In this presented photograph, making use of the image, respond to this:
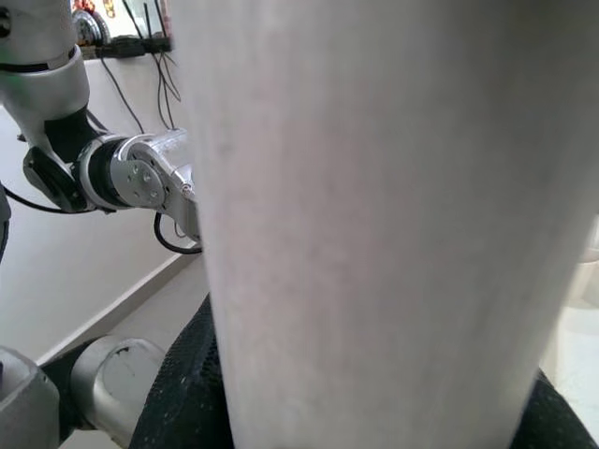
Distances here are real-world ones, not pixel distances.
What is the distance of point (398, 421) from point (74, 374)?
0.386 metres

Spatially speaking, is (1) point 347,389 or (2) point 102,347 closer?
(1) point 347,389

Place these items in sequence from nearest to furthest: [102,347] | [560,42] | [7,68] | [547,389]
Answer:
[560,42], [547,389], [7,68], [102,347]

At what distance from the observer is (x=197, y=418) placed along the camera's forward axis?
61mm

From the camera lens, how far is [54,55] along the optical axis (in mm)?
273

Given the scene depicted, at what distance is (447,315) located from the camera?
0.055m

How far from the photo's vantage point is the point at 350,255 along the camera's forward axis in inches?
2.09

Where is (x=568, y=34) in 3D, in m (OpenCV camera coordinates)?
(0.031, -0.022, 0.045)

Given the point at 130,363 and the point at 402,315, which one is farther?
the point at 130,363

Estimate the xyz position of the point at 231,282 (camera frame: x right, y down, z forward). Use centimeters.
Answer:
(-1.1, 1.0, 6.1)

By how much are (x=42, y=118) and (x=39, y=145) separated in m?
0.025

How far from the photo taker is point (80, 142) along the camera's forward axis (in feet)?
1.037

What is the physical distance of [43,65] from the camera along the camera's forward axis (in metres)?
0.272

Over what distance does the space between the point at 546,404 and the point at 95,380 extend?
381mm

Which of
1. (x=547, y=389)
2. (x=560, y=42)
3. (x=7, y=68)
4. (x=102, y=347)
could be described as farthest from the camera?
(x=102, y=347)

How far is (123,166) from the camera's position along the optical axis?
0.957 ft

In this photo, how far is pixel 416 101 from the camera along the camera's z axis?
0.047 meters

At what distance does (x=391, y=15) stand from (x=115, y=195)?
31.7 cm

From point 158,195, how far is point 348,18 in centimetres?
26.4

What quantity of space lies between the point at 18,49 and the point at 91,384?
28.0cm

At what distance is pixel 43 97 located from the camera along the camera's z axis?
0.930 ft

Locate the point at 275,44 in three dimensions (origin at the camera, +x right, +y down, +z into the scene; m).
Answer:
(-0.003, -0.022, 0.047)
